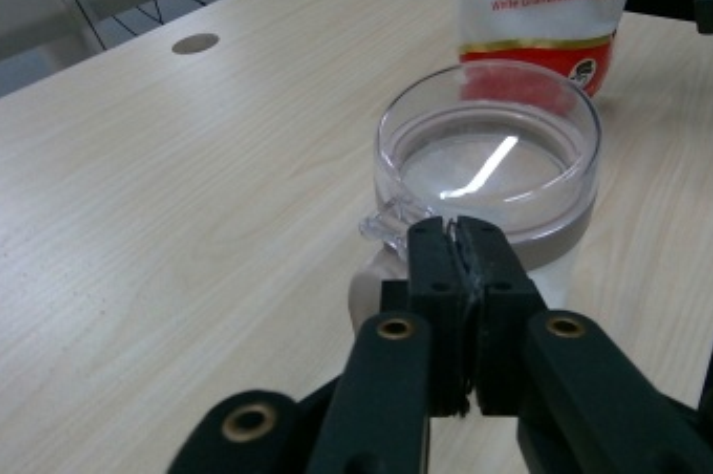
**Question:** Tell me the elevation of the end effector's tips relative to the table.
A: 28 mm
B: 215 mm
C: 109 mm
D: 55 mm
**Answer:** C

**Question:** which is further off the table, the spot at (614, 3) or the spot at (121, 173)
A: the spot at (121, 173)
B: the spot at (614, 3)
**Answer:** B

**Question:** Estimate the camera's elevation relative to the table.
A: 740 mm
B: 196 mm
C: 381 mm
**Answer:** B

